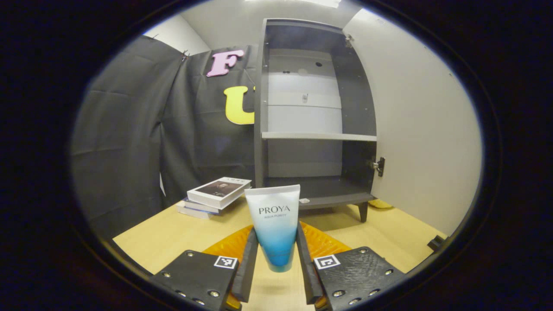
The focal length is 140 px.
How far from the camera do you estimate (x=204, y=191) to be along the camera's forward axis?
0.474m

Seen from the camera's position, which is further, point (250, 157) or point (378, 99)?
point (250, 157)

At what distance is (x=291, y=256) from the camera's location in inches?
4.65

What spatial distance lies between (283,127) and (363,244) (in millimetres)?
628

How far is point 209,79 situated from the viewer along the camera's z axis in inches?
32.30

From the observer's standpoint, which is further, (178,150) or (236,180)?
(178,150)

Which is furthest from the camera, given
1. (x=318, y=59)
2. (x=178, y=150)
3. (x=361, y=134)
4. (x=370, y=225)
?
(x=178, y=150)

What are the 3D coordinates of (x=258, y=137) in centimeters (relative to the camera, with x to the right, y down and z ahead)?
(-4.2, -5.7, 34.8)

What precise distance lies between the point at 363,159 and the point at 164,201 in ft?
4.118

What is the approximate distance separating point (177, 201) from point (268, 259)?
109.8 centimetres

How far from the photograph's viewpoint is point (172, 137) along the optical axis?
2.641 ft

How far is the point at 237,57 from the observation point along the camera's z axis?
829 mm

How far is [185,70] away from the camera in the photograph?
2.535 feet

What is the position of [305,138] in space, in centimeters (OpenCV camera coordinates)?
(7.3, -5.2, 32.5)

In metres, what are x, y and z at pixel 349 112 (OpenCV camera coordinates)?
(0.340, -0.235, 0.535)

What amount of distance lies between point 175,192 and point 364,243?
119.7 cm

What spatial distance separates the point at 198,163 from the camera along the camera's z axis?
0.866 meters

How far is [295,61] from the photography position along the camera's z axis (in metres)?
0.601

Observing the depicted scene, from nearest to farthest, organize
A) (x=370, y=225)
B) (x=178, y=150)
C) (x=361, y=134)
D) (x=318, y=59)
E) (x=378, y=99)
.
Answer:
(x=378, y=99) < (x=370, y=225) < (x=361, y=134) < (x=318, y=59) < (x=178, y=150)

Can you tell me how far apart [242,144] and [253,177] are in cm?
25.3

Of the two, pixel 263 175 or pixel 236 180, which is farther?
pixel 236 180

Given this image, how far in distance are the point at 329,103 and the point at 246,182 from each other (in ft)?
2.020

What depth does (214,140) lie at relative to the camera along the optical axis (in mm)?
855
